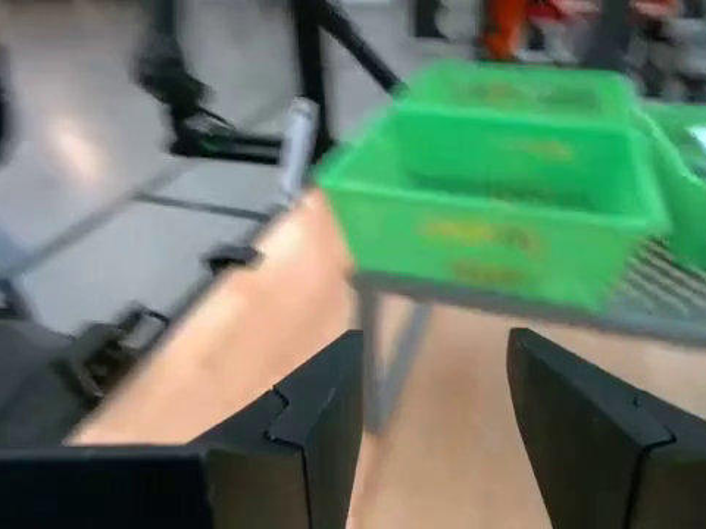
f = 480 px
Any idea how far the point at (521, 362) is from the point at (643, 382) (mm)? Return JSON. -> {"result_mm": 349}
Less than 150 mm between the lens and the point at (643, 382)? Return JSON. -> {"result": false}
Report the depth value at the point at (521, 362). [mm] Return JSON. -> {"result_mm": 92}
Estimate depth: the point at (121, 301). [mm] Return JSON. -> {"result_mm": 1778}
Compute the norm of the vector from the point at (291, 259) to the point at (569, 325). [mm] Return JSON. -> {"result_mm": 366}
